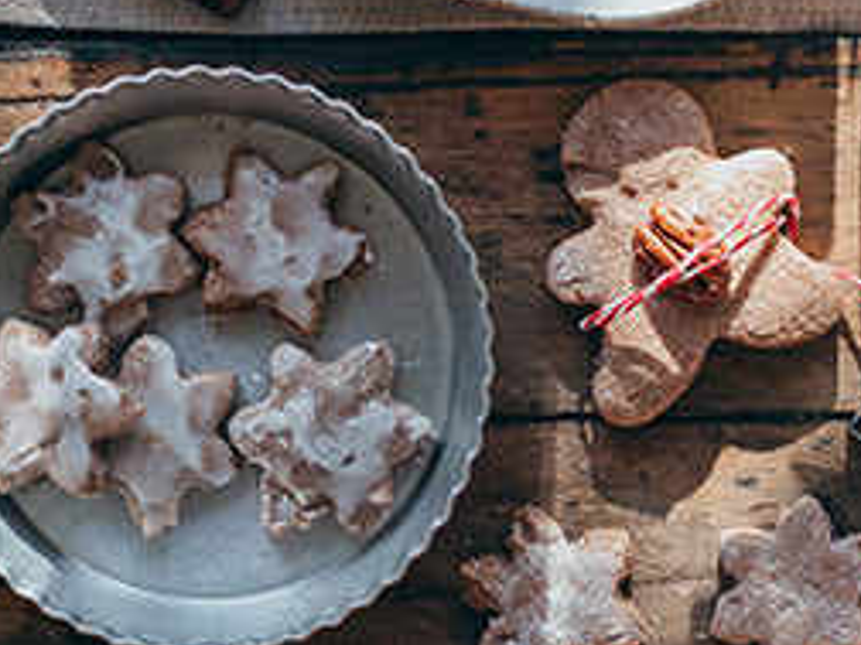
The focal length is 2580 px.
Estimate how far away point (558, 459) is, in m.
0.731
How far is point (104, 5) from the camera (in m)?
0.734
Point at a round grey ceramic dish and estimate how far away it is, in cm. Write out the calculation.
Location: (213, 527)
Edges: (90, 629), (329, 97)
Span in the image = √((329 - 90)² + (629 - 97)²) = 583 px
Physical span ≈ 16.2 cm
Depth = focal length · physical span / span in the image = 2580 · 16.2 / 583 = 71.7 cm
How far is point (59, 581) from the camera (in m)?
0.707
